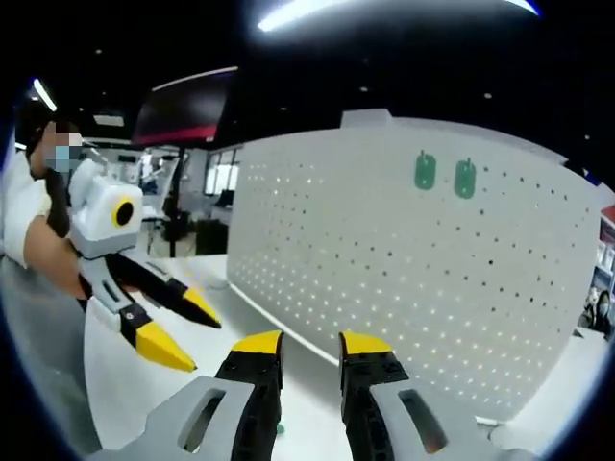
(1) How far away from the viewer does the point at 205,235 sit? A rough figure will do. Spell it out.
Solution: Two hundred forty-five centimetres
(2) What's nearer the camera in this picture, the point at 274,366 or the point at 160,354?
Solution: The point at 274,366
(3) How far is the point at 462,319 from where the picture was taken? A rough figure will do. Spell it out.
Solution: Eighteen centimetres
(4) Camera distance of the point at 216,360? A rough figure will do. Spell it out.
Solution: Twenty-four centimetres
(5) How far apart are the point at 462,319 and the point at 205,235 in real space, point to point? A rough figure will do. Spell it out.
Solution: Two hundred seventy-seven centimetres
